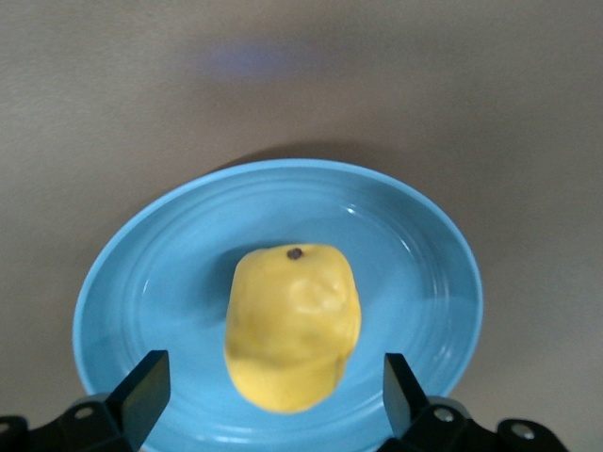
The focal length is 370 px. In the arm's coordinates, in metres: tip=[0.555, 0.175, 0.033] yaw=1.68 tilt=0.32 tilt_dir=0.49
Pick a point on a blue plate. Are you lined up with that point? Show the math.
Blue plate: at (415, 274)
Going straight down, the gripper lands at: (279, 360)
Error right in the picture ~ 0.076 m
Error up in the picture ~ 0.019 m
Picture right, in the arm's axes = (cos(yaw), sin(yaw)) = (cos(1.68), sin(1.68)) = (-0.109, 0.994)
Picture up, in the arm's axes = (-sin(yaw), cos(yaw)) = (-0.994, -0.109)
Move = error right * picture right + error up * picture up = 0.076 * (-0.109, 0.994) + 0.019 * (-0.994, -0.109) = (-0.027, 0.073) m
Target = tip + move = (0.555, 0.175) + (-0.027, 0.073) = (0.528, 0.248) m
Length of the move = sqrt((-0.027)**2 + 0.073**2) = 0.078 m
Lined up (within 0.02 m)? 0.078 >= 0.02, so no
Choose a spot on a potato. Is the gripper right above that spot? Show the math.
Potato: at (293, 326)
Going straight down, the gripper lands at: (279, 360)
Error right in the picture ~ 0.006 m
Error up in the picture ~ 0.029 m
Picture right, in the arm's axes = (cos(yaw), sin(yaw)) = (cos(1.68), sin(1.68)) = (-0.109, 0.994)
Picture up, in the arm's axes = (-sin(yaw), cos(yaw)) = (-0.994, -0.109)
Move = error right * picture right + error up * picture up = 0.006 * (-0.109, 0.994) + 0.029 * (-0.994, -0.109) = (-0.029, 0.003) m
Target = tip + move = (0.555, 0.175) + (-0.029, 0.003) = (0.526, 0.178) m
Length of the move = sqrt((-0.029)**2 + 0.003**2) = 0.029 m
Lined up (within 0.02 m)? 0.029 >= 0.02, so no
